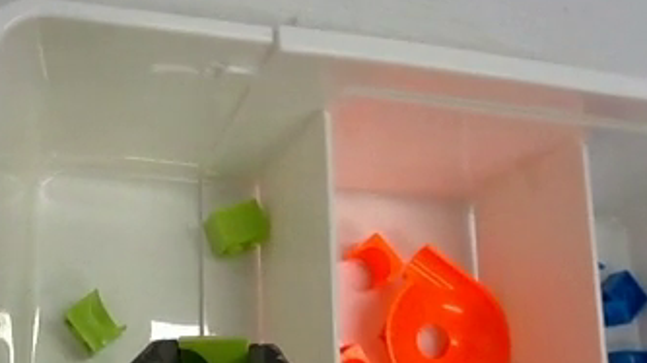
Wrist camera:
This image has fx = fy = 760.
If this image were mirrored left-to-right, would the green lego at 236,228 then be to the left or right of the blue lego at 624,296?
right
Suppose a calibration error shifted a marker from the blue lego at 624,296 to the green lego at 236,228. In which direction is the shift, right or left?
left
